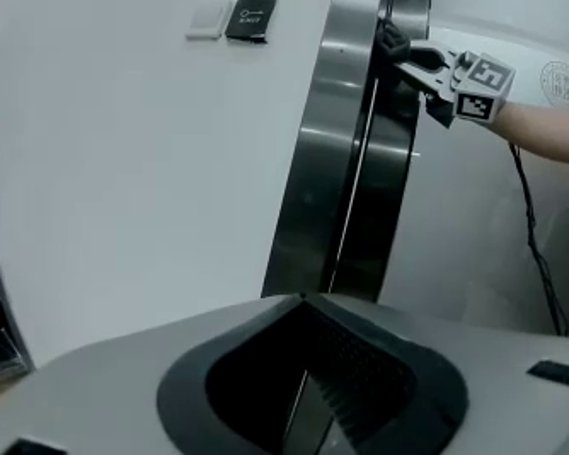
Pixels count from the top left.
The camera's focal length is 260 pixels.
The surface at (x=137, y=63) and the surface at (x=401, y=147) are 59.6 cm apart.
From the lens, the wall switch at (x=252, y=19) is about 34.4 cm away.
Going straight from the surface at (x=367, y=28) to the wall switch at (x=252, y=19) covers 20.9 cm.
